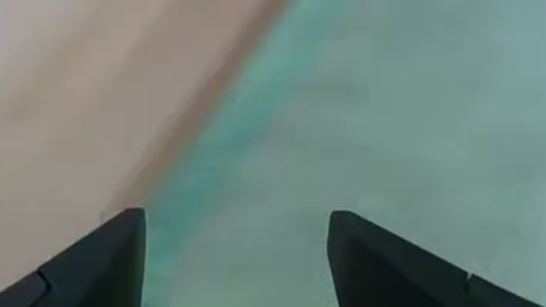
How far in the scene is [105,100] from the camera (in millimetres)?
236

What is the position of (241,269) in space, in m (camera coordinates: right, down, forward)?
(-0.015, 0.050, 0.217)

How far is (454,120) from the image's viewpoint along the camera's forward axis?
0.280m

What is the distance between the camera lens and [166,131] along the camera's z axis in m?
0.237

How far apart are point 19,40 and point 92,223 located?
0.107 metres

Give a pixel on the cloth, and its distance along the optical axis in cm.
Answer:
[428, 99], 28.2 cm

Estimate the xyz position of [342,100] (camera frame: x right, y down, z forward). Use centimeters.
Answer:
(3.5, -2.8, 26.9)

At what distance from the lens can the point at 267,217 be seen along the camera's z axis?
231 millimetres

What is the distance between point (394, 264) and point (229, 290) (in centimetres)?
14.3

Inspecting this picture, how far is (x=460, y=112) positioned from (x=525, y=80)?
0.167 feet

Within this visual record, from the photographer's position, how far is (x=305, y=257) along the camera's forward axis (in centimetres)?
22.7

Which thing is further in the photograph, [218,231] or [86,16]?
[86,16]

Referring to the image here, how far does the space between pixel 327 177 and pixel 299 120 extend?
0.033 m

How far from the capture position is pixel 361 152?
25.7 centimetres

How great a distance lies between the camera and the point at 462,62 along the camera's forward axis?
0.299m

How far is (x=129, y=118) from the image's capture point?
235mm

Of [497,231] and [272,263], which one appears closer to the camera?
[272,263]
